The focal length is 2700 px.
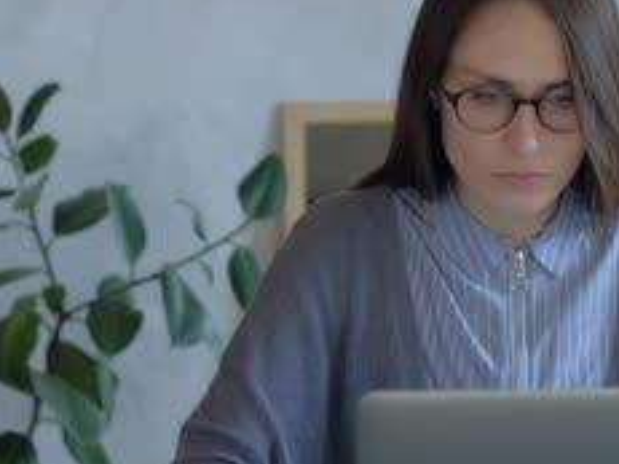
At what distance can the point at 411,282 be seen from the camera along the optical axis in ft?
9.33

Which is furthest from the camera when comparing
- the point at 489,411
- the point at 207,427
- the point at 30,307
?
the point at 30,307

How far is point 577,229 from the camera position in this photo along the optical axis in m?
2.87

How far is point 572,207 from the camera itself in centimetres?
288

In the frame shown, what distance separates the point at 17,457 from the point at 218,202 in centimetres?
60

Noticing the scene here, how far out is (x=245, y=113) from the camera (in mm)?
4468

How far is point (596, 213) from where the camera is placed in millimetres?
2870

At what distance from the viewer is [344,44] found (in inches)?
176

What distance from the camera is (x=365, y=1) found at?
4.47 metres

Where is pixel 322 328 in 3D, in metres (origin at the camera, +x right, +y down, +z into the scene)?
(0.01, 0.10, 2.80)

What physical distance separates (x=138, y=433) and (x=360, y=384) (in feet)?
5.79

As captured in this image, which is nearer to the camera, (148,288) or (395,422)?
(395,422)

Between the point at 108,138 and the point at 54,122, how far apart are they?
92mm

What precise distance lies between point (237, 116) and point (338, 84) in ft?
0.58

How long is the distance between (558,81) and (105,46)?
1822 millimetres

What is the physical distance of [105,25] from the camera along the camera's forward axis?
4431mm

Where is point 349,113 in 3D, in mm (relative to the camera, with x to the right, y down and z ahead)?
(66, -194, 4452)

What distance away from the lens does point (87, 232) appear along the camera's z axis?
4457mm

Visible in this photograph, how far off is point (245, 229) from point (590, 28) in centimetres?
179

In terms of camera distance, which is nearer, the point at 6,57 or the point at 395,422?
the point at 395,422

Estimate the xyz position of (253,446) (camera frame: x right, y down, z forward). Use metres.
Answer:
(-0.06, 0.21, 2.68)

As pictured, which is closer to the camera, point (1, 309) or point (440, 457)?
point (440, 457)

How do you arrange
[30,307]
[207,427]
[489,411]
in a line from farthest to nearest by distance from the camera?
1. [30,307]
2. [207,427]
3. [489,411]
